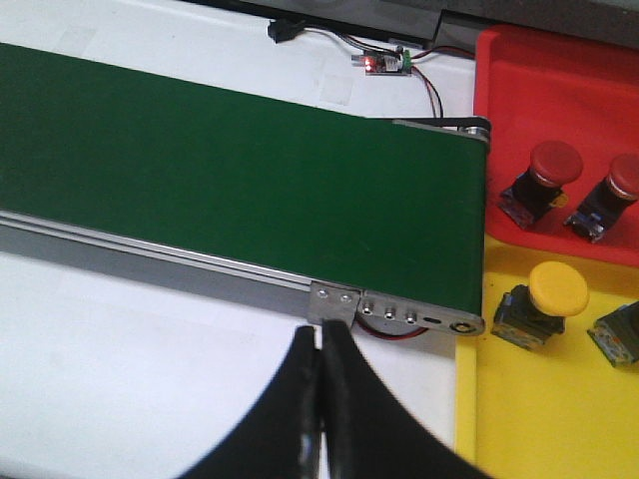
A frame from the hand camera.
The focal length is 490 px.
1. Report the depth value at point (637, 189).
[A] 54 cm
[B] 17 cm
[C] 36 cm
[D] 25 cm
C
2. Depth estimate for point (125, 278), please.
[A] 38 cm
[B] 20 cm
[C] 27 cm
A
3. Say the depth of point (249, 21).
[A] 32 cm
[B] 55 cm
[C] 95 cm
B
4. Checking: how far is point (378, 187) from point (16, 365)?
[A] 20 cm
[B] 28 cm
B
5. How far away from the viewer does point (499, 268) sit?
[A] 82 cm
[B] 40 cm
B
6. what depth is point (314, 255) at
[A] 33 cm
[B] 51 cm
A
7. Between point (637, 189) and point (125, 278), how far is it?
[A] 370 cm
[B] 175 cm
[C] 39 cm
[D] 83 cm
C
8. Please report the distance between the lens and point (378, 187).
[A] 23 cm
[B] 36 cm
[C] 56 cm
B
